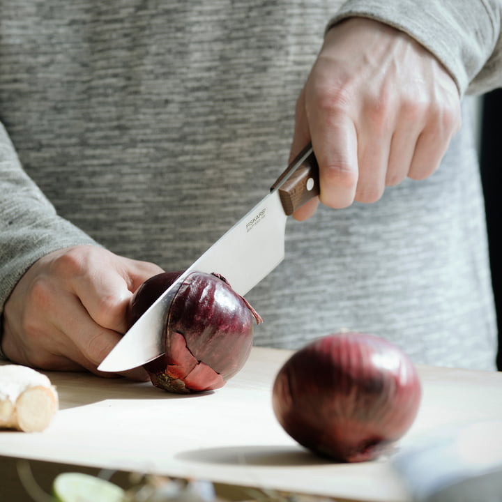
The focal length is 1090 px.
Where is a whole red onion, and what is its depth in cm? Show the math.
Position in the image: (346, 395)
Edges: (272, 402), (420, 390)
Apparent span = √((420 − 272)² + (402 − 390)²) = 148 px
Actual span ≈ 7.4 cm
Depth = focal length × actual span / apparent span = 1090 × 7.4 / 148 = 54.5 cm
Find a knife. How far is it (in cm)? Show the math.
Position in the image: (227, 258)
Edges: (104, 371), (317, 172)
Apparent span = √((317 − 104)² + (371 − 172)²) = 291 px
Actual span ≈ 19.7 cm
Depth = focal length × actual span / apparent span = 1090 × 19.7 / 291 = 73.8 cm
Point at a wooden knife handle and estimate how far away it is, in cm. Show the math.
Position in the image: (298, 181)
Edges: (285, 213), (311, 144)
Apparent span = √((311 − 285)² + (213 − 144)²) = 74 px
Actual span ≈ 5.0 cm
Depth = focal length × actual span / apparent span = 1090 × 5.0 / 74 = 73.6 cm
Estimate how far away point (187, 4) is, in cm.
88.2
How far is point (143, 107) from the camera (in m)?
0.900
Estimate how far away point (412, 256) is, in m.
0.926
